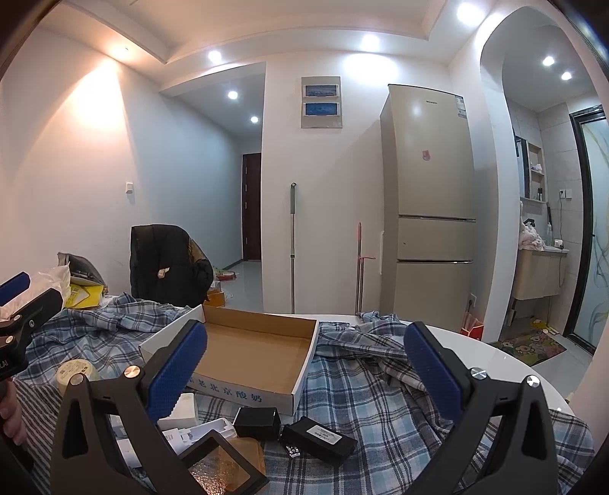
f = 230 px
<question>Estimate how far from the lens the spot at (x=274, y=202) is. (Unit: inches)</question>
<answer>About 70.4 in.</answer>
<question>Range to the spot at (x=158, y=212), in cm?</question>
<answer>About 217.7 cm.</answer>
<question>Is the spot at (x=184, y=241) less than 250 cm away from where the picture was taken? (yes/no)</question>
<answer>Yes.</answer>
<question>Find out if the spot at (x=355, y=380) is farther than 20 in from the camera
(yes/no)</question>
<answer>No.</answer>
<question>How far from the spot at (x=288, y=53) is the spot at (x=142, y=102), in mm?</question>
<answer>About 1520 mm.</answer>
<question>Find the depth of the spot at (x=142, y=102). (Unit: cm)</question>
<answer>About 155.9 cm.</answer>
